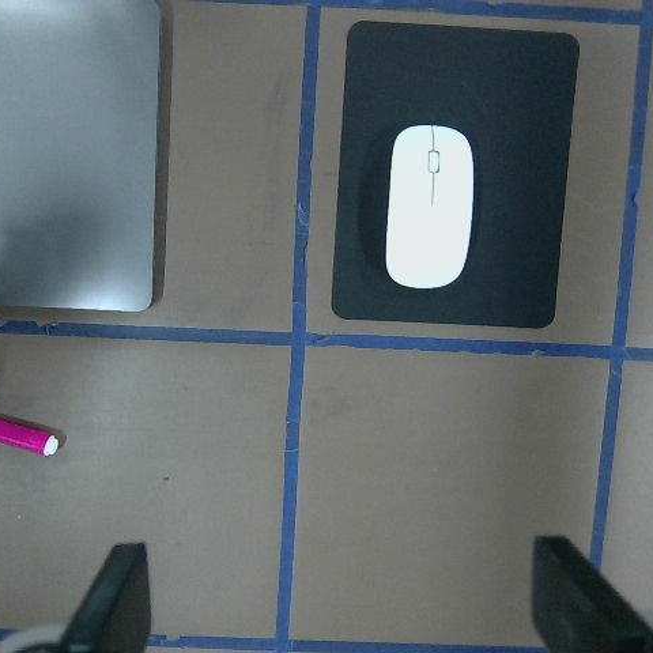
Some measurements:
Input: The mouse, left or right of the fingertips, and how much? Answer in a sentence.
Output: To be in line with the mouse, the fingertips should slide 0.084 metres to the right.
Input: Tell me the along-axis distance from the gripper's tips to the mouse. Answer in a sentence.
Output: Only counting the approach direction, the mouse is forward of the fingertip plane by 0.288 metres.
